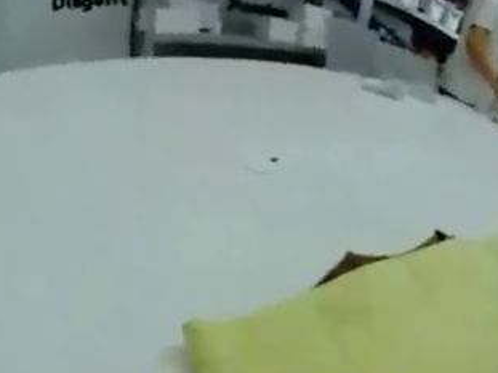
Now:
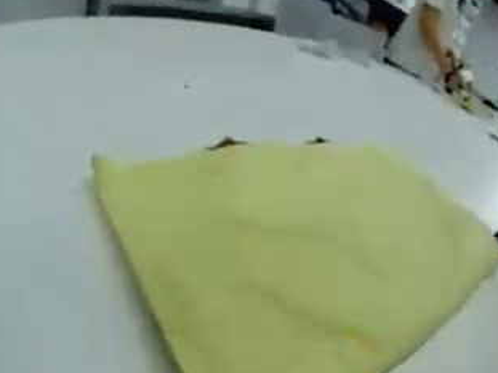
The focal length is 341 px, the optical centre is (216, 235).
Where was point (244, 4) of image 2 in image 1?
[291, 36]
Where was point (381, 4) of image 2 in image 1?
[425, 27]
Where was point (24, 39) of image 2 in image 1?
[64, 88]
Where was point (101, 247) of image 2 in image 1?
out of view
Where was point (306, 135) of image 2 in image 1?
[418, 224]
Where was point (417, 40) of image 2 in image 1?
[469, 66]
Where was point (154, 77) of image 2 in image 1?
[228, 146]
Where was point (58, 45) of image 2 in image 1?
[104, 98]
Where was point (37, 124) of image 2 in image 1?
[86, 231]
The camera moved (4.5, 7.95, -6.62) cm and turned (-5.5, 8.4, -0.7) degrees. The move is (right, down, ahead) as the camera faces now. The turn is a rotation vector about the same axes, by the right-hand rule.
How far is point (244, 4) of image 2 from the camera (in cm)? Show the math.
Same point in image 1: (291, 36)
Lens distortion: too large to triangulate
Depth ~ 197.1 cm
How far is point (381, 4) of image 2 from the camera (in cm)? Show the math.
Same point in image 1: (425, 27)
Lens distortion: too large to triangulate
Depth ~ 264.0 cm
